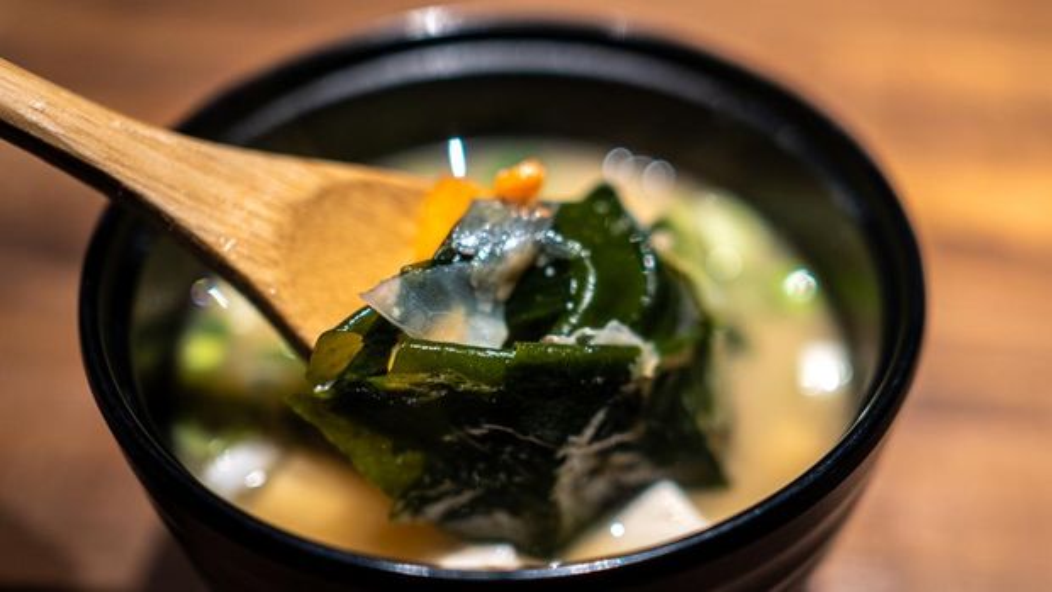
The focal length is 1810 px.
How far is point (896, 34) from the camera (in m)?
0.334
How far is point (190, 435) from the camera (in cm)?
24.8
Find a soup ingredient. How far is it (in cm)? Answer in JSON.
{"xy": [521, 375], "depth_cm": 21.1}
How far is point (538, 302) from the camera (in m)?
0.225
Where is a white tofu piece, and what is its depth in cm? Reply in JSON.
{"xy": [642, 524], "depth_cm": 22.8}
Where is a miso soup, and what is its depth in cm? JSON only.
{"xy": [745, 372], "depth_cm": 25.8}
